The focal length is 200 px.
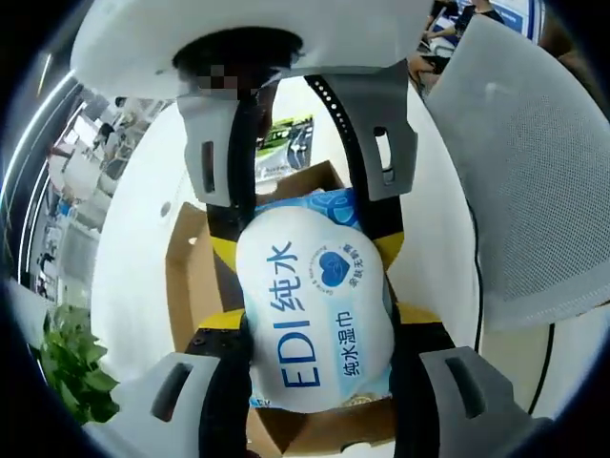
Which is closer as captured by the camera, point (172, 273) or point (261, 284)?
point (261, 284)

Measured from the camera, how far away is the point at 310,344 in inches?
3.18

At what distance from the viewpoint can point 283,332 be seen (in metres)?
0.085

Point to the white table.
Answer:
[133, 238]

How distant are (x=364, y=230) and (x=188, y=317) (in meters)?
0.309

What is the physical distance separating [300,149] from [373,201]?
28.2 centimetres

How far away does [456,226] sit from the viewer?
0.230 meters

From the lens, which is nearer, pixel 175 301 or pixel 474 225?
pixel 474 225

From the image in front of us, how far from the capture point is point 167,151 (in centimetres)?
50.6

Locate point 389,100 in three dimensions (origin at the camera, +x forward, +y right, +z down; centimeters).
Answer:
(6.2, 2.8, -4.5)

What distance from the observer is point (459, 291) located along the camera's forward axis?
198mm

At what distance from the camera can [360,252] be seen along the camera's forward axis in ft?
0.314

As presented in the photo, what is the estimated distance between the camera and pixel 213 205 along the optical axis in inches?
3.84

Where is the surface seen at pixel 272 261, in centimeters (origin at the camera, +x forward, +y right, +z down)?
(9.9, -2.1, 2.0)

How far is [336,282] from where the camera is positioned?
91mm

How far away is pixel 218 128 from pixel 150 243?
1.508ft

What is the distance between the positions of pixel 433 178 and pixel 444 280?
0.150 m

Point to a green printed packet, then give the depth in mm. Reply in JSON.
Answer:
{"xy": [286, 144], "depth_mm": 356}

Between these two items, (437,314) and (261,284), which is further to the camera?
(437,314)
